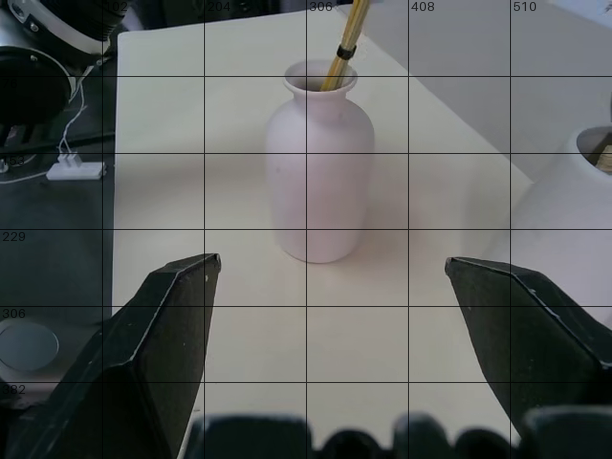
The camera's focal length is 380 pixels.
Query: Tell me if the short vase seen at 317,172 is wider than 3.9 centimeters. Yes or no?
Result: Yes
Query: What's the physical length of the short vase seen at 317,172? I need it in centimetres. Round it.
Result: Roughly 15 centimeters
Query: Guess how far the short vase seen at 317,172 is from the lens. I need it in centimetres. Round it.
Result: Roughly 24 centimeters
